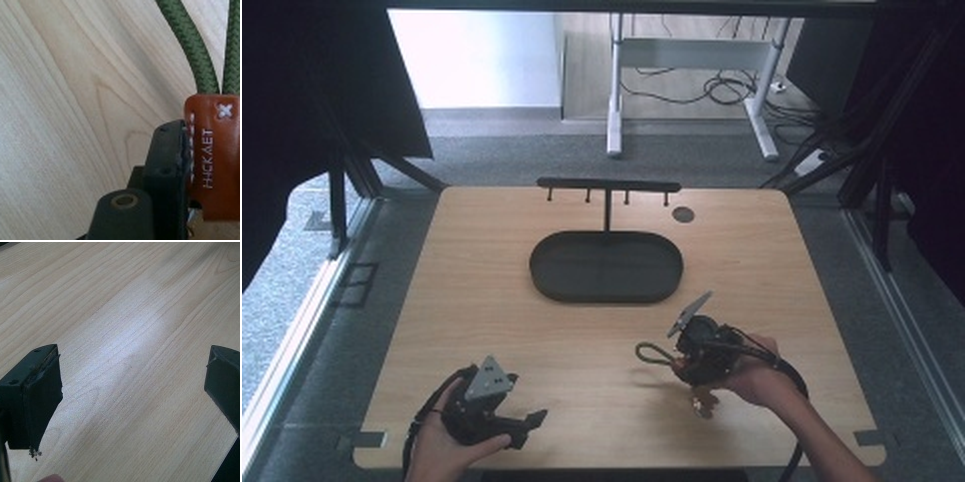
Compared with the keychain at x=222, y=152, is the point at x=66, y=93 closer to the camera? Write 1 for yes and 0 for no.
0
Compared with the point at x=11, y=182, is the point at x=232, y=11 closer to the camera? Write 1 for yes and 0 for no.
1
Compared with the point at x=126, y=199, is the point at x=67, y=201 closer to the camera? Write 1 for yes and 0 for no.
0
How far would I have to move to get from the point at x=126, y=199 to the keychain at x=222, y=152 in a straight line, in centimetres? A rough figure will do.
3
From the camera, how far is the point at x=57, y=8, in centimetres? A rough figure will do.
17
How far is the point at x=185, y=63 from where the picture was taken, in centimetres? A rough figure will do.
16
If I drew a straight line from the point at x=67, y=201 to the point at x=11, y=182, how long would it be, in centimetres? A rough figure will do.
3
